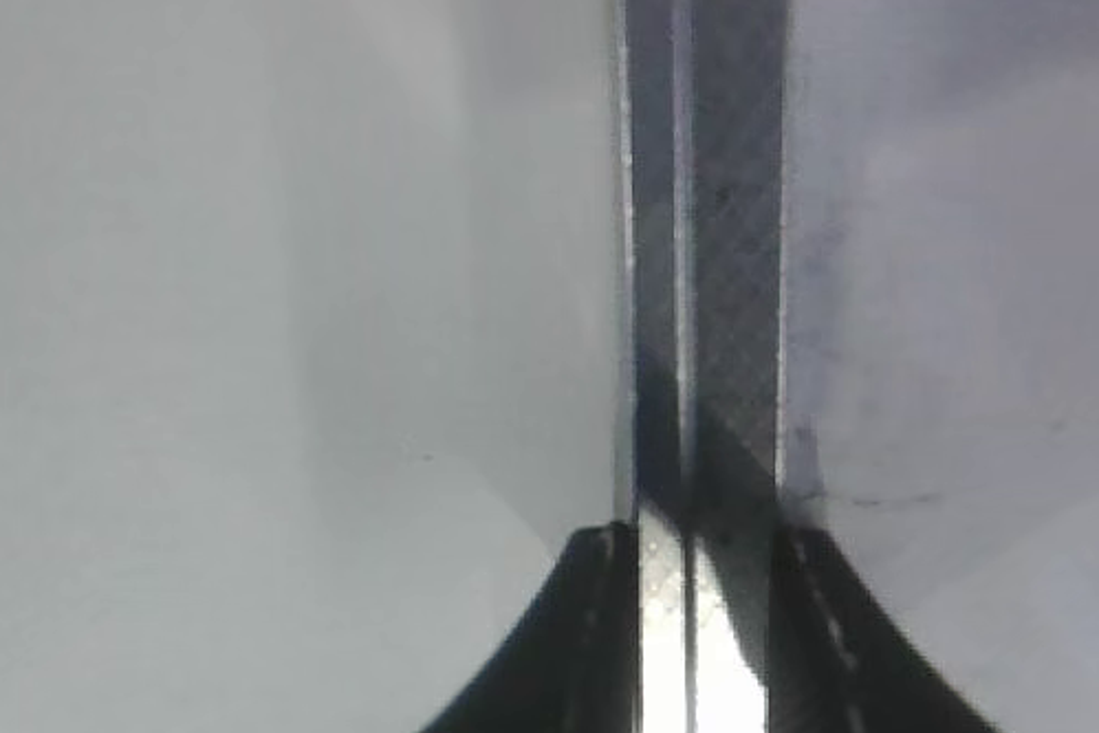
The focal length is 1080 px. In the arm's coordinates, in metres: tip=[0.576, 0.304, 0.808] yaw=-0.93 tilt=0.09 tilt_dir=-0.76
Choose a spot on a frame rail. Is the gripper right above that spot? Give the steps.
Frame rail: pixel (703, 161)
Where the gripper would land: (700, 602)
Error right in the picture ≈ 0.000 m
Error up in the picture ≈ 0.050 m
Picture right, in the arm's axes = (cos(yaw), sin(yaw)) = (cos(-0.93), sin(-0.93)) = (0.598, -0.802)
Picture up, in the arm's axes = (-sin(yaw), cos(yaw)) = (0.802, 0.598)
Move = error right × picture right + error up × picture up = 0.000 × (0.598, -0.802) + 0.050 × (0.802, 0.598) = (0.040, 0.030) m
Goal = tip + move = (0.576, 0.304) + (0.040, 0.030) = (0.616, 0.334) m
Distance to move = √(0.040² + 0.030²) = 0.050 m
Lined up (within 0.02 m)? 0.050 ≥ 0.02, so no
